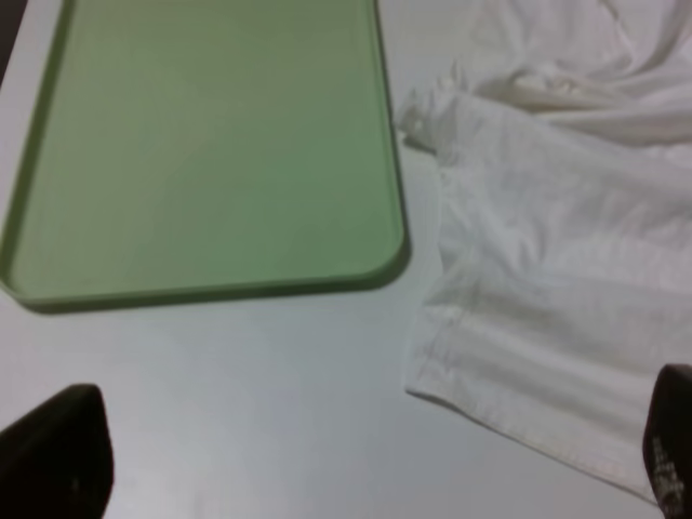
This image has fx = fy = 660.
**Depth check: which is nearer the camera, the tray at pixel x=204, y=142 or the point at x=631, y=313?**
the point at x=631, y=313

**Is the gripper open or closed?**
The gripper is open, with its fingers wide apart.

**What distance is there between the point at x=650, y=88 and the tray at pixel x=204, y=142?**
about 32.3 centimeters

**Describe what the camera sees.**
A shallow green tray and a crumpled white cloth lie next to each other on a plain white surface. The tray looks empty, and the cloth is bunched up toward the top and spread flatter lower down. Dark gripper fingertips show at the lower left and lower right edges.

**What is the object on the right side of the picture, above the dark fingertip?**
It is a wrinkled white cloth.

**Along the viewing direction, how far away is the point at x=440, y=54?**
about 51.1 centimeters

